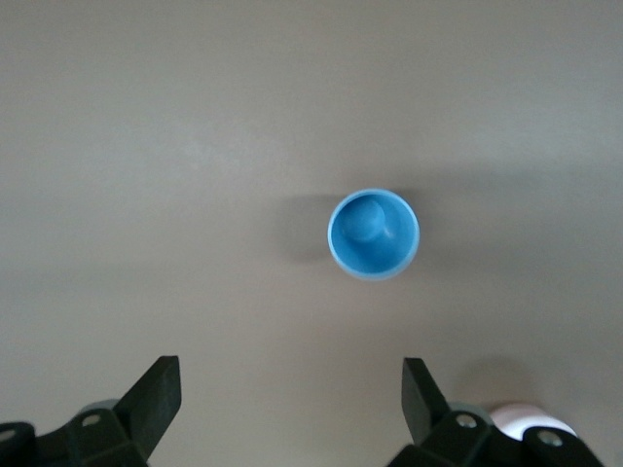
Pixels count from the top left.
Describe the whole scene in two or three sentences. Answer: A round blue cup or small bowl sits on a plain, pale grey-beige surface, with soft shadows around it. Two black gripper fingers reach in from the bottom corners, spread apart and empty. A pale, rounded pinkish-white object is partly hidden behind the right finger.
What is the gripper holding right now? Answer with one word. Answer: Nothing
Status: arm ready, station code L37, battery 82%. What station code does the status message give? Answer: The station code is L37.
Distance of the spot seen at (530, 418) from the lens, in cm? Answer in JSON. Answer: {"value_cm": 45.4}
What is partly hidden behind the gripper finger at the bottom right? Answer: A pale pinkish-white rounded object
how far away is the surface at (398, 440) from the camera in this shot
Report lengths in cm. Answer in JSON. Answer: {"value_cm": 48.6}
